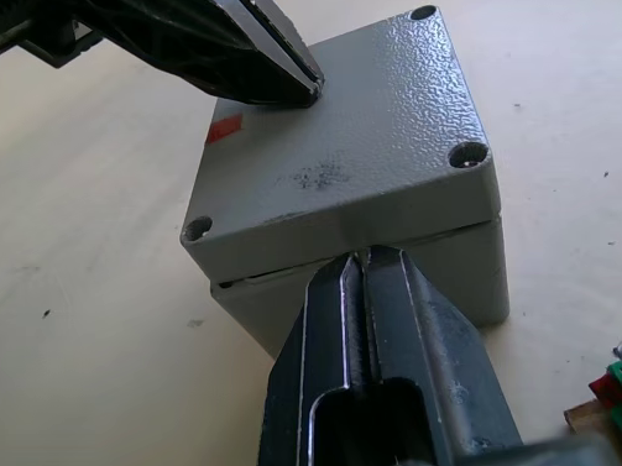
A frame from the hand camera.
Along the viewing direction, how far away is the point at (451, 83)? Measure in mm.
It's about 114 mm away.
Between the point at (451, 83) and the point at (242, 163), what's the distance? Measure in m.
Around 0.05 m.
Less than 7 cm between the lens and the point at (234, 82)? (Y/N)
N
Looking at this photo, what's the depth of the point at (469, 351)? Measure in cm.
I'd say 7 cm.
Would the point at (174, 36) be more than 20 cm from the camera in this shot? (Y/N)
N
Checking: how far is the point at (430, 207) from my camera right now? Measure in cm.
That's 10 cm.
